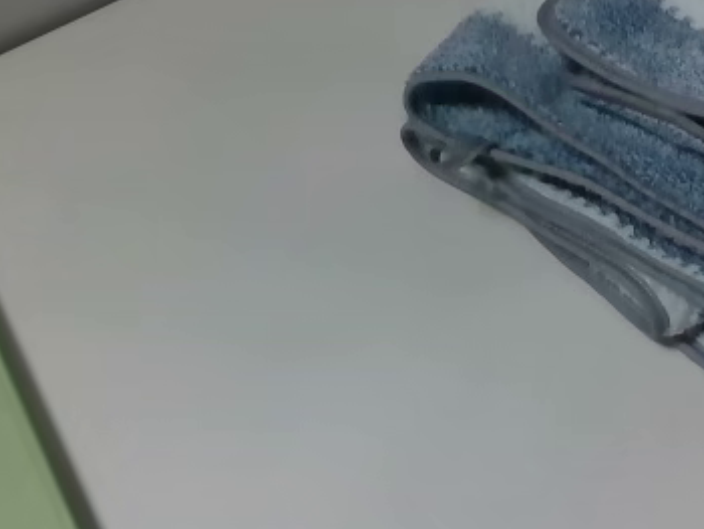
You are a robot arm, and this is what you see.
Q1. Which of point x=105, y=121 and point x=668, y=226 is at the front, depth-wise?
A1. point x=668, y=226

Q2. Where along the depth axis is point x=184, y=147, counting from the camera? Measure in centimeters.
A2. about 55.9 centimeters

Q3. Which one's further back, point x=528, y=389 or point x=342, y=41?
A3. point x=342, y=41

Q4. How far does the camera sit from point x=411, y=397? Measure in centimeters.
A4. about 47.7 centimeters

